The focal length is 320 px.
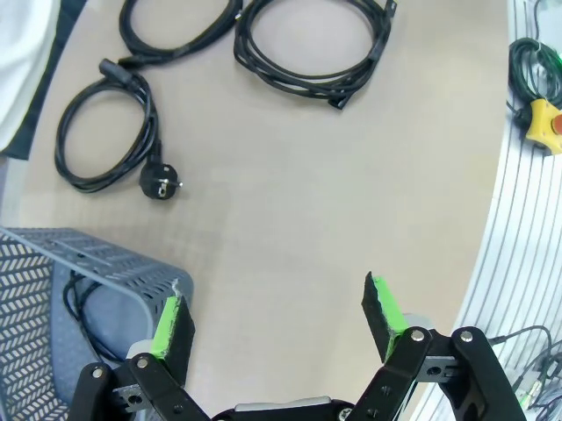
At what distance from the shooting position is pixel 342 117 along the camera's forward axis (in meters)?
0.322

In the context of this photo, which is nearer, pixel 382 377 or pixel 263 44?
pixel 382 377

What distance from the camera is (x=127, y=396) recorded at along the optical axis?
0.277ft

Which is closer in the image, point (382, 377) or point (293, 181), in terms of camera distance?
point (382, 377)

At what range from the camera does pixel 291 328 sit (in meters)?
0.332

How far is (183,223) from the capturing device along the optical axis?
1.100 feet

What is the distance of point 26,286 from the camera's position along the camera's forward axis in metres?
0.296

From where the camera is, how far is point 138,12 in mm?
331

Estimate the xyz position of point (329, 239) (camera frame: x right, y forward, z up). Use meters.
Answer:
(0.050, 0.327, -0.024)

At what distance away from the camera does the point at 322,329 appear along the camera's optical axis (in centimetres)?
33.0

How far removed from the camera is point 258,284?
1.091 ft

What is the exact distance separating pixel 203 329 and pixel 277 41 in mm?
336

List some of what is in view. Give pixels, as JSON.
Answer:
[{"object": "plug cable", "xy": [105, 132]}]

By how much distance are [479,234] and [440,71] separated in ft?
0.637

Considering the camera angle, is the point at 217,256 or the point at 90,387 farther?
the point at 217,256

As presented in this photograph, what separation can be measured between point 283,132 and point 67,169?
0.893ft

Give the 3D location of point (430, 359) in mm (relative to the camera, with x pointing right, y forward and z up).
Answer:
(48, 88, -46)

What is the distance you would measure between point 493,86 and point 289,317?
37.0cm
